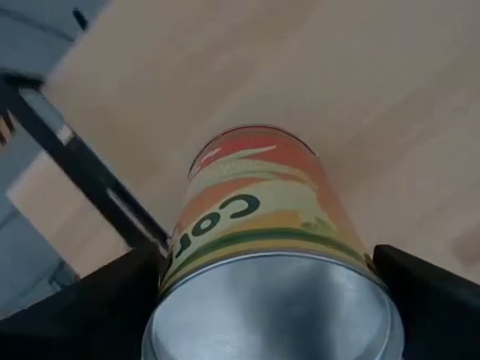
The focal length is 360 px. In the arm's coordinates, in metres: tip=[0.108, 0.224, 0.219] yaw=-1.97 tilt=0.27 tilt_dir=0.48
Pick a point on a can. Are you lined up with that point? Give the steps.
Can: pixel (275, 325)
Where the gripper would land: (274, 264)
Gap right in the image ≈ 0.002 m
Gap up in the image ≈ -0.010 m
Image right, in the arm's axes = (cos(yaw), sin(yaw)) = (cos(-1.97), sin(-1.97)) = (-0.389, -0.921)
Image up, in the arm's axes = (-sin(yaw), cos(yaw)) = (0.921, -0.389)
Move = gap right × image right + gap up × image up = 0.002 × (-0.389, -0.921) + (-0.010) × (0.921, -0.389) = (-0.010, 0.002) m
Goal = tip + move = (0.108, 0.224) + (-0.010, 0.002) = (0.098, 0.226) m
Length of the move = √((-0.010)² + 0.002²) = 0.010 m
Lined up (within 0.02 m)? 0.010 < 0.02, so yes
